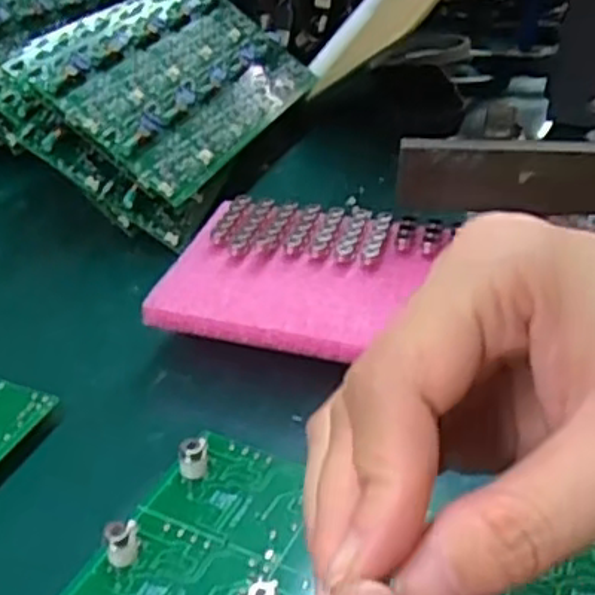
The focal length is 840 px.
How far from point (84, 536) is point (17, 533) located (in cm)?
2.4

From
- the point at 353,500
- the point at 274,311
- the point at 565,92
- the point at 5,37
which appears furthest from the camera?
the point at 565,92

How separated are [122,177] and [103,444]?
0.18 m

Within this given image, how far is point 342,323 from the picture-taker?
1.175 feet

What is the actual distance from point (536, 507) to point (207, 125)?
0.39m

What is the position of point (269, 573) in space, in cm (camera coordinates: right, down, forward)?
(-0.9, 8.8, 26.6)

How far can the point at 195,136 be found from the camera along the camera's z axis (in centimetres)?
49.2

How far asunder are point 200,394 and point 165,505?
77 millimetres

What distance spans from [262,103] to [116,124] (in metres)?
0.13

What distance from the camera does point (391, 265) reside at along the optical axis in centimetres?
39.7

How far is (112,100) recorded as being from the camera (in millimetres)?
467

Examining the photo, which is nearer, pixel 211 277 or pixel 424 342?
pixel 424 342

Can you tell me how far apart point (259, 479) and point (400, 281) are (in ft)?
0.41

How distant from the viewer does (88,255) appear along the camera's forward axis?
485mm

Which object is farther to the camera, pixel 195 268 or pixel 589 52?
pixel 589 52

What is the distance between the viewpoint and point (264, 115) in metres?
0.55

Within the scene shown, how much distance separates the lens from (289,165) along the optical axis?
1.846 feet

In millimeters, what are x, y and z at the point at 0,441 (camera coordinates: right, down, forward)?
(-113, 55, 313)

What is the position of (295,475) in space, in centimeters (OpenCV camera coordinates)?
(-0.1, 6.6, 31.1)

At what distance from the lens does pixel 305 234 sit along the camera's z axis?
411 mm

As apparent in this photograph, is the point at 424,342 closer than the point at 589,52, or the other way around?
the point at 424,342

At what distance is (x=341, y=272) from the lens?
392 millimetres

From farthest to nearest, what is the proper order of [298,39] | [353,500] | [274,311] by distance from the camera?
[298,39]
[274,311]
[353,500]
